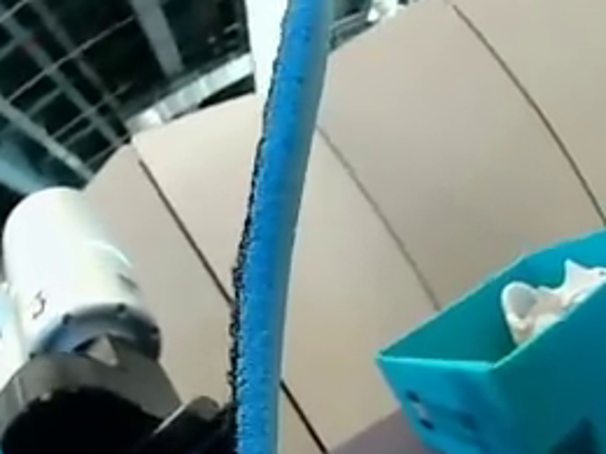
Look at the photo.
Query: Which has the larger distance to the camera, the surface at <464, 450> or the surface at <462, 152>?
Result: The surface at <462, 152>, by depth.
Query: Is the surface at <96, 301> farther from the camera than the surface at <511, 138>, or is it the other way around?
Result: The surface at <511, 138> lies farther out.
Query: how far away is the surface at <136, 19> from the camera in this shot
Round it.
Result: Its depth is about 5.13 m.
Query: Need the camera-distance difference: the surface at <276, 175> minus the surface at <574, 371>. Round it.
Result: That's about -0.23 m.
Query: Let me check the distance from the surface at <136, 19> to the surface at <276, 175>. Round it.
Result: Close to 5.91 m.
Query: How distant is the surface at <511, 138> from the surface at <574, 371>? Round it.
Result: The distance is about 1.71 m.
